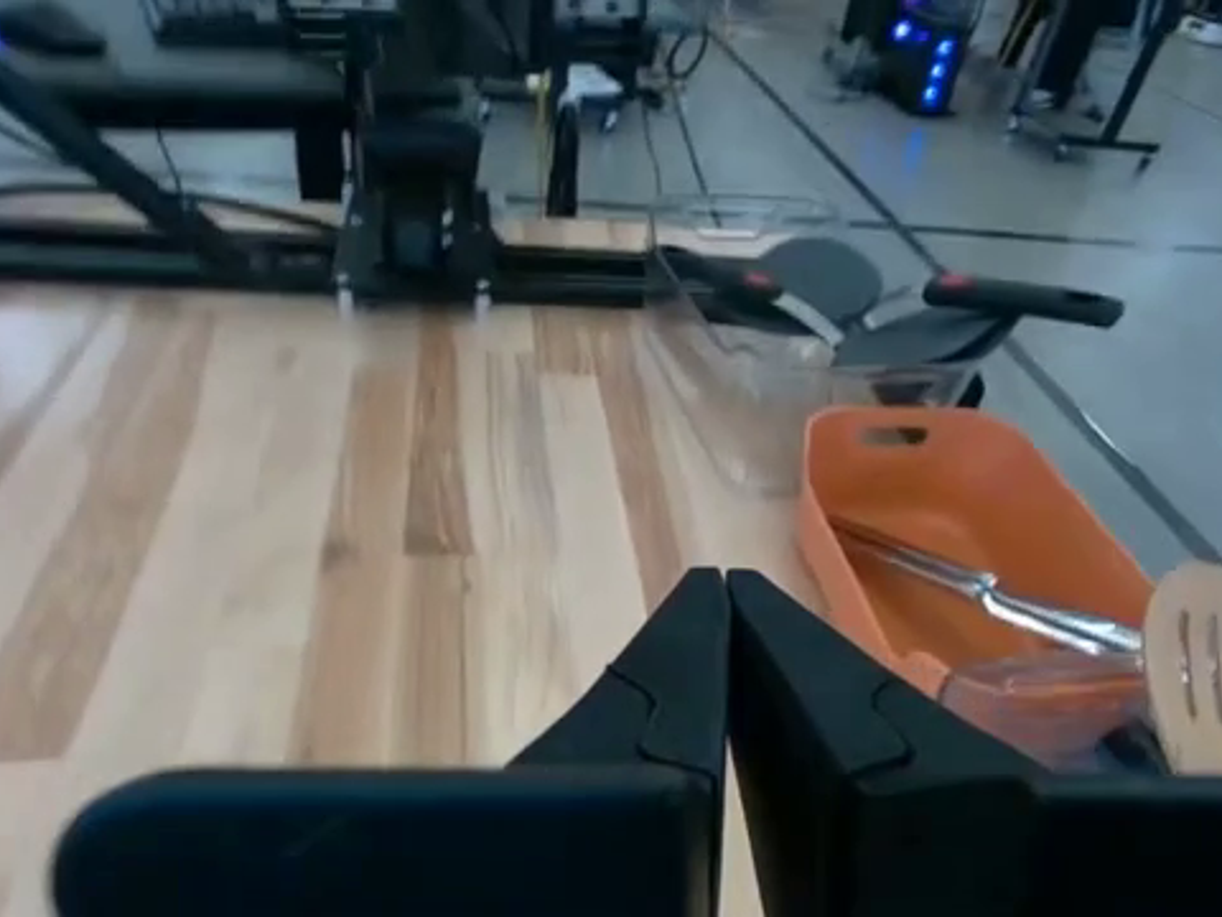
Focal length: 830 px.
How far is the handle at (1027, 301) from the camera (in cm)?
48.4
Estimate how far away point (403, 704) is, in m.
0.39
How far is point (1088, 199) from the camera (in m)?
4.06
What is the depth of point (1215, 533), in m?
2.09
